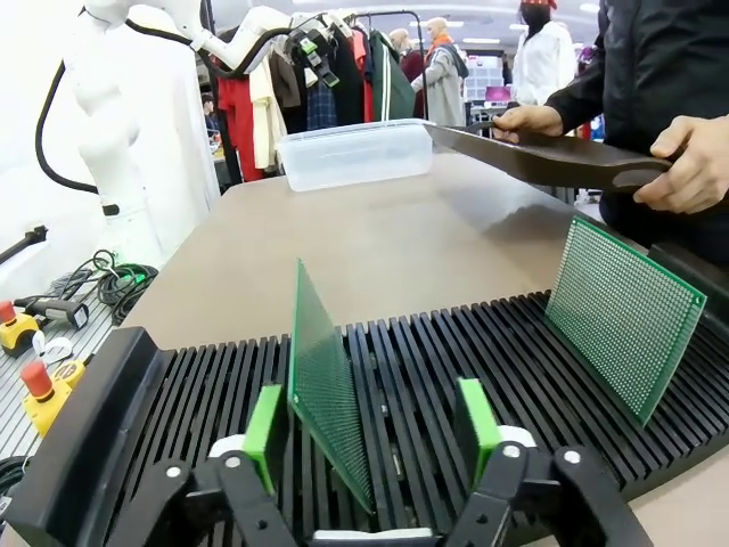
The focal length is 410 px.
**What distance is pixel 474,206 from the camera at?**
Pixel 474,206 sits about 58.4 centimetres away.

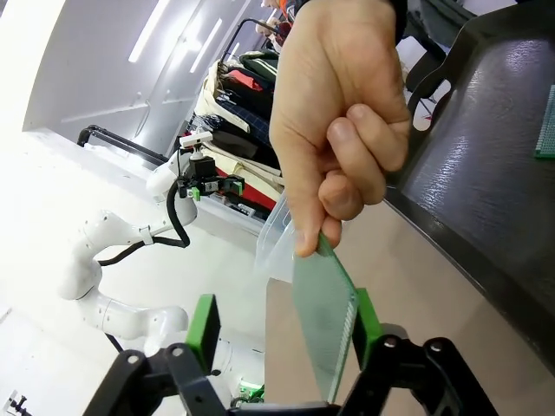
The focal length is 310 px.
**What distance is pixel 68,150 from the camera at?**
Pixel 68,150 sits about 174.3 centimetres away.

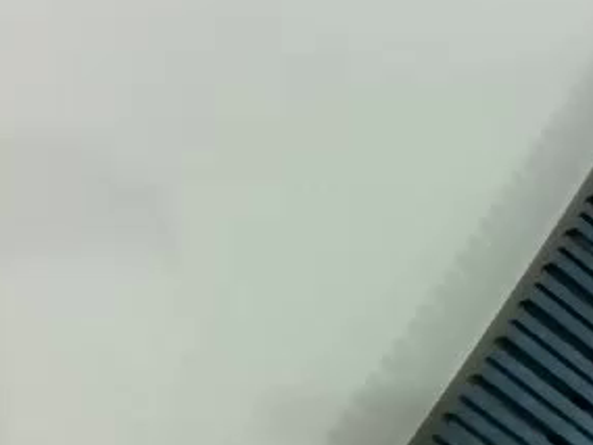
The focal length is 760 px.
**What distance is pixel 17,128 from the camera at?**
Pixel 17,128 sits about 26.1 centimetres away.

